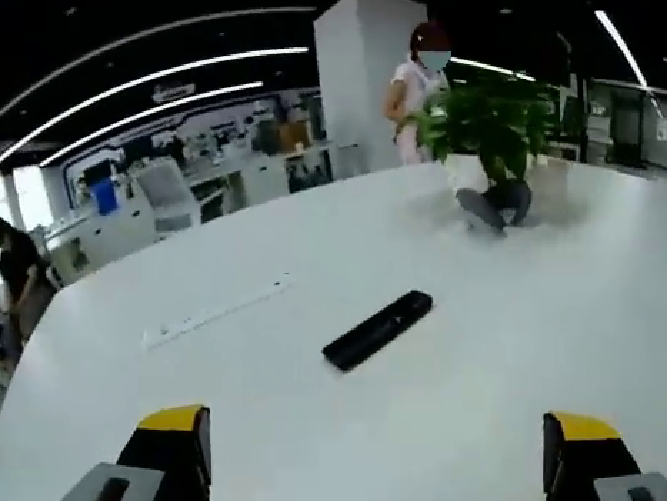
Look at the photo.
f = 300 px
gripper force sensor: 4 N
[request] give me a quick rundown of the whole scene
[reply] A white tabletop fills most of the view, with a long black object in the middle, a thin white strip to its left, and a green potted plant with something grey in front of it near the far edge. Two yellow-and-black gripper fingers show at the bottom. Behind the table there's a room with desks, chairs, strip lights and two people.
[request] Camera-to-white round table near (380, 466) range? Measure in metres. Round it.
[reply] Depth: 0.19 m.
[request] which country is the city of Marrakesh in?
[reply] Morocco
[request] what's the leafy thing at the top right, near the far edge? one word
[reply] Plant
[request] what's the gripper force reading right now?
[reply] The gripper force sensor reads 4 N.
[request] What is the depth value of the point near (216, 314)? Measure in metres. Round it.
[reply] It's roughly 0.43 m from the lens.
[request] i need the depth for point (523, 150)
Measure in metres. Round it.
[reply] Point (523, 150) sits about 0.50 m away.
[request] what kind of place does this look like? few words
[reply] An office or lab space
[request] Compute the depth of the green potted plant near (497, 124) in camera coordinates. Measure in metres. Round it.
[reply] It's about 0.51 m away.
